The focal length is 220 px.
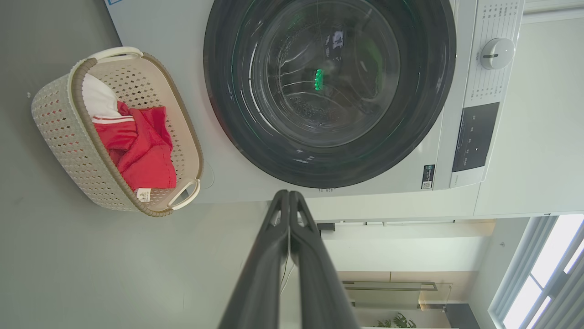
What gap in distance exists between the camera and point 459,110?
1.559ft

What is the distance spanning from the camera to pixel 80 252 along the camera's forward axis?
1.252 feet

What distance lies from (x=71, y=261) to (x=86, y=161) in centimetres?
19.4

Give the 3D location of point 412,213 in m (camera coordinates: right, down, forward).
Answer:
(0.609, 0.195, 1.128)

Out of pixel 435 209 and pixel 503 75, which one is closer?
pixel 503 75

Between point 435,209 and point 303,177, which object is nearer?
point 303,177

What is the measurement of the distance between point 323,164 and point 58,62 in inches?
19.91

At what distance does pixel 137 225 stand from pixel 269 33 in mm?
502

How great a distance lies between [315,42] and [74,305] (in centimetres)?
64.8

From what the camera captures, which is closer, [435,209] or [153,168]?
[153,168]

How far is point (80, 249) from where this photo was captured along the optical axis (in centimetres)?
38.2

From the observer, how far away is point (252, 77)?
44.1 cm

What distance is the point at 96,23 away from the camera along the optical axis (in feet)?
1.355

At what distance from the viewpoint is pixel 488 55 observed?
0.421m

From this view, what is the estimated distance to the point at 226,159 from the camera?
55.9 cm

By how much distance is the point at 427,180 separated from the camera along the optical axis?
0.545 m

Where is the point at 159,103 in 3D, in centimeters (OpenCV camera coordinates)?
(-27.0, -14.7, 44.9)

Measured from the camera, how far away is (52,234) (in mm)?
338

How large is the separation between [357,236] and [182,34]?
2987mm

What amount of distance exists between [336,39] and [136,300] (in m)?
0.706

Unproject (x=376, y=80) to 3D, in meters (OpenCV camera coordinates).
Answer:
(0.165, -0.187, 0.438)
